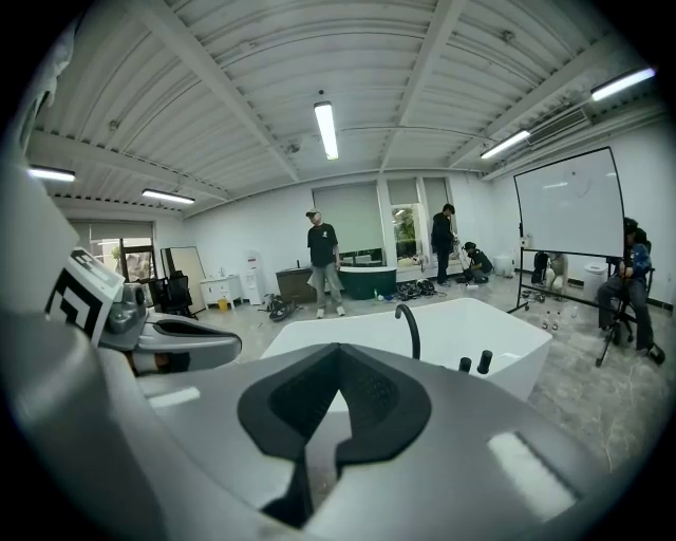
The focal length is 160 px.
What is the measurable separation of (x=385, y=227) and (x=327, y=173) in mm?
1707

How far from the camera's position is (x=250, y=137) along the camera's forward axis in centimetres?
170.1

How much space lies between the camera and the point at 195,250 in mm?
3570

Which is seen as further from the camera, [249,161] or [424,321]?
[249,161]

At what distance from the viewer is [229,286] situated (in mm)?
3320

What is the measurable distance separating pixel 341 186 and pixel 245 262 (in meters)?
2.822

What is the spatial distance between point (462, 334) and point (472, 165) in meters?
4.251

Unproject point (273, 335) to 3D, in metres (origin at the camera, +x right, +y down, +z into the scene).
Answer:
(-0.970, 0.953, 2.055)

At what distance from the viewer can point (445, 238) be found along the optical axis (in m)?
2.656

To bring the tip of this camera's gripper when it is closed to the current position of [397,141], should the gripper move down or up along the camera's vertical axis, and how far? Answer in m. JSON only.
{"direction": "up", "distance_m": 2.274}

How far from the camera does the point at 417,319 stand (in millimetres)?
1054

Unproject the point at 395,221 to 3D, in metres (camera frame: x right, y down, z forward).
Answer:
(1.245, -1.082, 3.535)

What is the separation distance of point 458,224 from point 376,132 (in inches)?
109.27

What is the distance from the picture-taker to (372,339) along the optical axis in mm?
1065

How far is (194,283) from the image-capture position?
331.0cm

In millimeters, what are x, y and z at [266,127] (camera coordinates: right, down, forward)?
(-1010, -1891, 1618)

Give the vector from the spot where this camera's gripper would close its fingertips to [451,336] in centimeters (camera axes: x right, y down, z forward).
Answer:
(81.8, 45.6, 89.0)

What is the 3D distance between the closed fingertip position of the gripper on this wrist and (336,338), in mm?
1080

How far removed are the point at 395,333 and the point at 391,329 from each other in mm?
44

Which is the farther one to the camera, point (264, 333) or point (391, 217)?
point (391, 217)

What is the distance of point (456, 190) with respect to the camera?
318.2 centimetres

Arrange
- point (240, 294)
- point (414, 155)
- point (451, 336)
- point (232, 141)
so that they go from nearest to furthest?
1. point (451, 336)
2. point (232, 141)
3. point (414, 155)
4. point (240, 294)

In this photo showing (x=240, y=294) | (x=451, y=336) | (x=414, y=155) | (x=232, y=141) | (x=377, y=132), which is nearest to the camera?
(x=451, y=336)

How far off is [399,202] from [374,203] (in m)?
0.588

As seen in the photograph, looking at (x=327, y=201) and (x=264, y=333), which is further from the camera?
(x=327, y=201)

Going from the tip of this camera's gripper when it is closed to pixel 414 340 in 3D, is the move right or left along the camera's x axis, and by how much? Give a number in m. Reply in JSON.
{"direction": "right", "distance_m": 0.210}

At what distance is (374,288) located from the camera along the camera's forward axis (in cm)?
291.2
